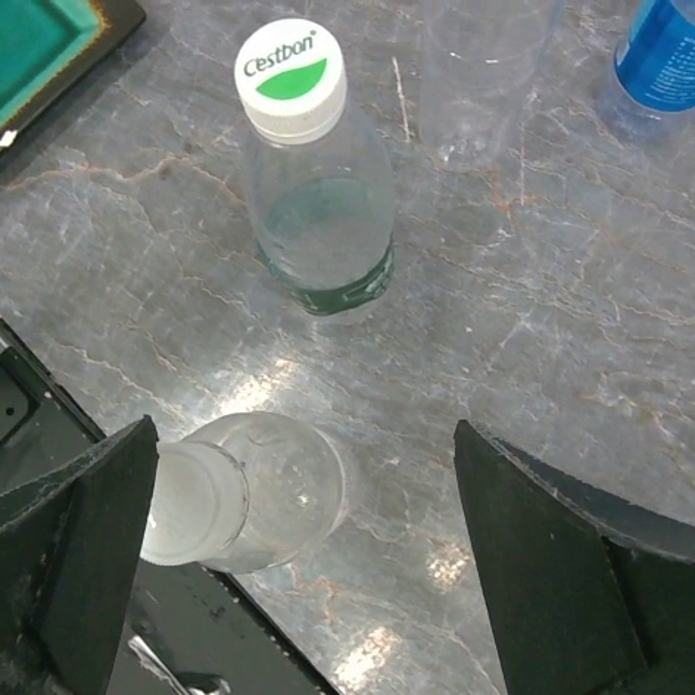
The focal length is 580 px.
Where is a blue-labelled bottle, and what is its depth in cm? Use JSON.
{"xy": [686, 47], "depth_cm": 28.8}
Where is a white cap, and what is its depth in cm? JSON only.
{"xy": [290, 80], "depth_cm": 16.2}
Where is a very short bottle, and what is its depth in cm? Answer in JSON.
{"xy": [317, 165], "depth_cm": 19.1}
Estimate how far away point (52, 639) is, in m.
0.089
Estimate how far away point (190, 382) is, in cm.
38.9
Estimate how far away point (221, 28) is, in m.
0.433
